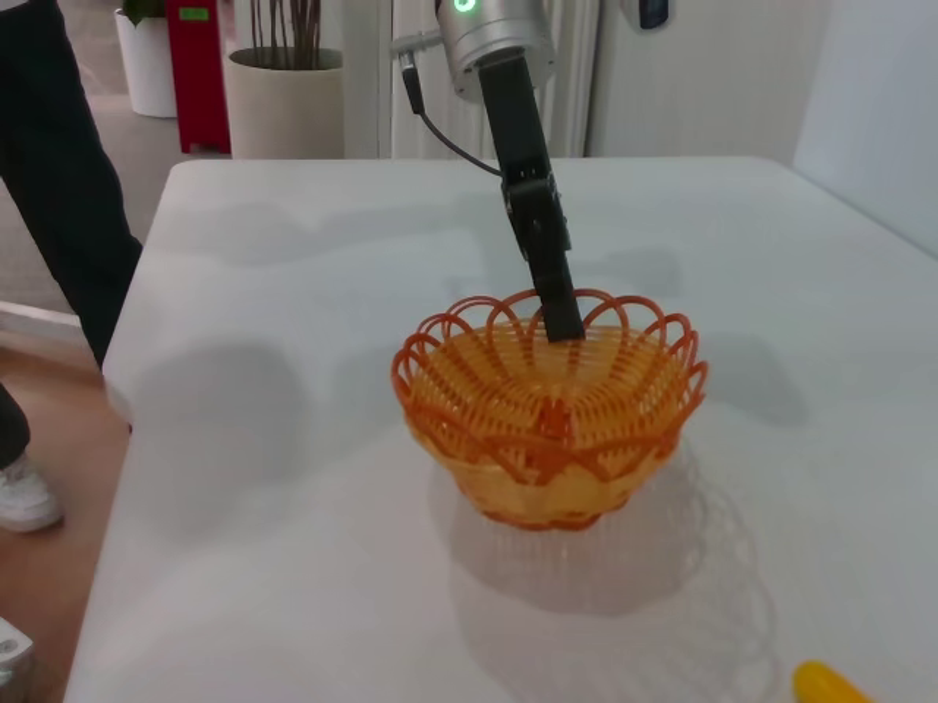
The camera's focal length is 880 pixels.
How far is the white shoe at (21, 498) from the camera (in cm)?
147.9
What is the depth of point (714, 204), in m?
0.77
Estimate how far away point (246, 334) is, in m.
0.53
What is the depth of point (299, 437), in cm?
43.9
